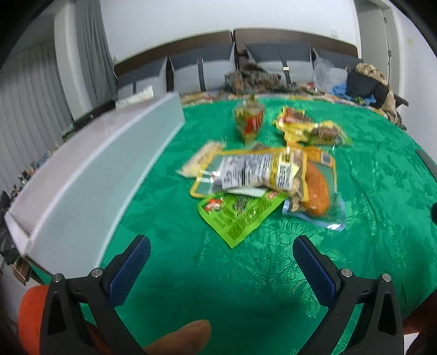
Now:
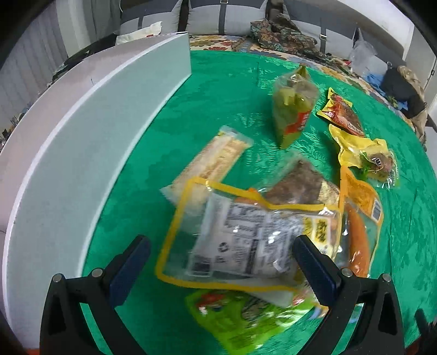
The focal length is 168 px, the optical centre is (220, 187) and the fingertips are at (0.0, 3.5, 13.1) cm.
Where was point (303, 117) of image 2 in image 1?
[252, 120]
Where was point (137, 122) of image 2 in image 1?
[153, 150]
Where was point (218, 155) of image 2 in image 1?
[207, 151]
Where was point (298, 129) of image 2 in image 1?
[253, 130]
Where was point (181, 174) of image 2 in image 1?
[187, 164]
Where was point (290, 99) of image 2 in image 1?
[240, 113]
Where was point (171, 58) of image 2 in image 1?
[171, 110]
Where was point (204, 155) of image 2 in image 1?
[199, 152]
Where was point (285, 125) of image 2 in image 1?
[243, 130]
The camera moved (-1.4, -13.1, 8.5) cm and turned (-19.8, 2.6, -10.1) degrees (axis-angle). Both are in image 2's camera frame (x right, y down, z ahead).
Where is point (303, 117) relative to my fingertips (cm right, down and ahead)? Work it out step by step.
Same point in image 1: (252, 120)
Lens distortion: significant, but it mostly cancels in the depth
Corrected for the turn = (252, 120) rotated by (19.8, -2.6, 10.1) degrees = (270, 48)
Parallax in y = 48 − 117 = -69 px
Pixels from centre = 48 − 187 = -139 px
Depth = (focal length × move down − pixels from centre × move ahead) / parallax = (168 × (-13.1) − (-139) × 8.5) / (-69) = (-2200.8 − (-1181.5)) / (-69) = -1019.3 / (-69) = 14.8 cm
Right of the camera ≈ 8.6 cm
Down from the camera ≈ -7.3 cm
Offset = (right, down, depth) − fingertips = (8.6, -7.3, 14.8) − (0.0, 3.5, 13.1) = (8.6, -10.8, 1.7) cm
Between the fingers? no
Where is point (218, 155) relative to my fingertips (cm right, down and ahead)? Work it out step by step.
Same point in image 1: (207, 151)
Lens distortion: small
Corrected for the turn = (207, 151) rotated by (19.8, -2.6, 10.1) degrees = (210, 80)
Parallax in y = 80 − 155 = -75 px
Pixels from centre = 80 − 187 = -107 px
Depth = (focal length × move down − pixels from centre × move ahead) / parallax = (168 × (-13.1) − (-107) × 8.5) / (-75) = (-2200.8 − (-909.5)) / (-75) = -1291.3 / (-75) = 17.2 cm
Right of the camera = (x − centre x) × depth / focal length = (218 − 220) × 17.2 / 168 = -0.2 cm
Down from the camera = (y − centre y) × depth / focal length = (155 − 187) × 17.2 / 168 = -3.3 cm
Offset = (right, down, depth) − fingertips = (-0.2, -3.3, 17.2) − (0.0, 3.5, 13.1) = (-0.2, -6.8, 4.1) cm
Between the fingers? no
